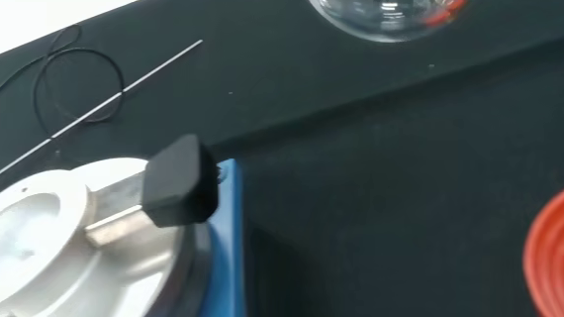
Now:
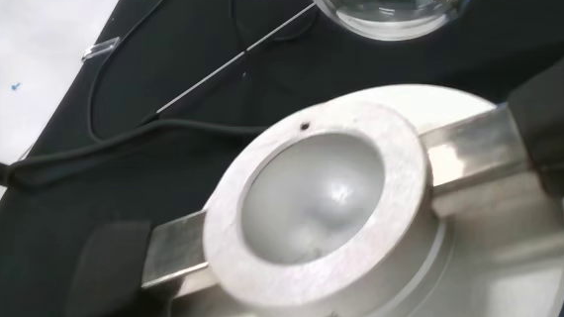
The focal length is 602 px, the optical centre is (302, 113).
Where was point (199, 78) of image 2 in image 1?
[19, 157]
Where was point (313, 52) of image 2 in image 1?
[115, 132]
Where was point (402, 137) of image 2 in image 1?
[79, 193]
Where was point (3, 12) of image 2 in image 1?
out of view
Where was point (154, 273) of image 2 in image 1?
out of view
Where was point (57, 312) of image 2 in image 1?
out of view
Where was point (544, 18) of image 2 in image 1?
[279, 104]
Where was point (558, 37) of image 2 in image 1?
[284, 118]
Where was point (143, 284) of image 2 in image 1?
out of view
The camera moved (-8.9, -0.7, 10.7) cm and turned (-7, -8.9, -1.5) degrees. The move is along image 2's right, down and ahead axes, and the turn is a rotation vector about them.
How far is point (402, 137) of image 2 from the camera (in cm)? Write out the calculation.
Same point in image 1: (79, 193)
Lens distortion: small
Without the rotation = (79, 193) rotated by (7, 8.9, 1.5) degrees = (181, 113)
Shift in x = 181 - 402 = -221 px
Pixels from centre = 181 - 302 = -121 px
Depth = (focal length * move right - pixels from centre * move ahead) / shift = (602 * (-8.9) - (-121) * 10.7) / (-221) = (-5357.8 - (-1294.7)) / (-221) = -4063.1 / (-221) = 18.4 cm
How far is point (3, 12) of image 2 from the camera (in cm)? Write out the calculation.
Same point in image 1: out of view, so can't triangulate
Depth ≈ 332.8 cm
